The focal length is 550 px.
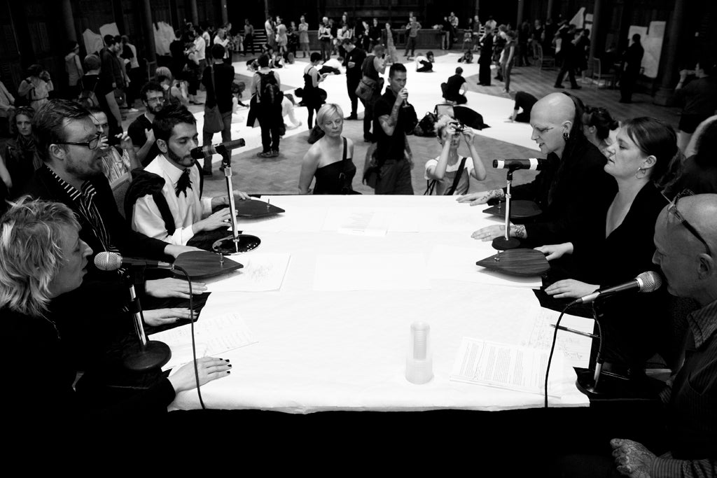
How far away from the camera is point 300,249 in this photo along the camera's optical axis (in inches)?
115

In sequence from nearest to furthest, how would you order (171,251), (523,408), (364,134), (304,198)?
(523,408) < (171,251) < (304,198) < (364,134)

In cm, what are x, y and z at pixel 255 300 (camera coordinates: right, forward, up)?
(-46, 246, -27)

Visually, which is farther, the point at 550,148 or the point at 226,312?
the point at 550,148

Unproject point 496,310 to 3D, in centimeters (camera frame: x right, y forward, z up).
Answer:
(59, 235, -30)

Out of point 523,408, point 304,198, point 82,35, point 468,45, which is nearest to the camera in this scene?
point 523,408

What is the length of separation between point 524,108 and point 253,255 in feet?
28.8

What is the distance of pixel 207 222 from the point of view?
3.10 metres

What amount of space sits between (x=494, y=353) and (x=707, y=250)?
78 cm

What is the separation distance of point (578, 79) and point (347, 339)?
16715 mm

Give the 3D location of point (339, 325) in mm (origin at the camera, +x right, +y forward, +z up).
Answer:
(-79, 2270, -353)

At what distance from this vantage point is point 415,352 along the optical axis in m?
1.90

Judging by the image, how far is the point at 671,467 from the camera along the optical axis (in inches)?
64.6

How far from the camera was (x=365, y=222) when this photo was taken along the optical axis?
3283mm

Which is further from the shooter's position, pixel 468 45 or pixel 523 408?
pixel 468 45

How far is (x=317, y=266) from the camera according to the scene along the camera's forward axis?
108 inches

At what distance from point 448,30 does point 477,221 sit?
2355cm

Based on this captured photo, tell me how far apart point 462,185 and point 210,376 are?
2.89 m

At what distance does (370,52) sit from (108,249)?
20012 mm

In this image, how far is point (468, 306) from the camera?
2377 mm

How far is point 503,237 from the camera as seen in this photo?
294 cm

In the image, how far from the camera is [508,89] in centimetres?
1422

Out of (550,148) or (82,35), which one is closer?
(550,148)
